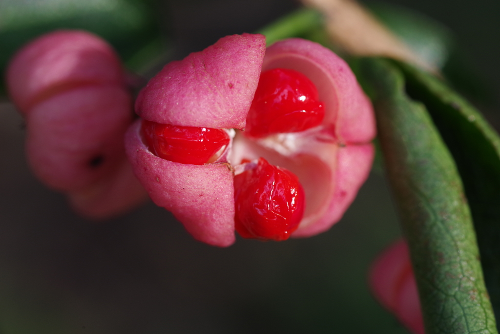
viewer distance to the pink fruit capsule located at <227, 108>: 3.4 centimeters
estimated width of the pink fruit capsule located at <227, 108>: 1.3 centimeters
